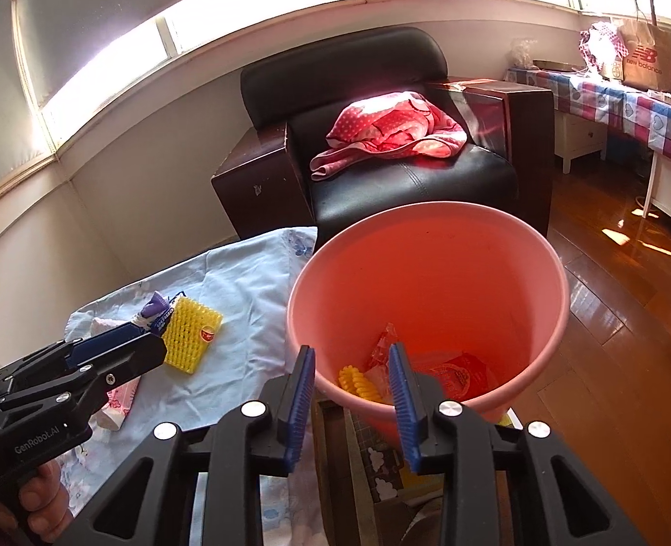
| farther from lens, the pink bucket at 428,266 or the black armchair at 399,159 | the black armchair |
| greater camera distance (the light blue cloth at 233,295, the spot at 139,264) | the spot at 139,264 |
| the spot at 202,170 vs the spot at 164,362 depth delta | 35.8 inches |
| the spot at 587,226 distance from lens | 33.4 inches |
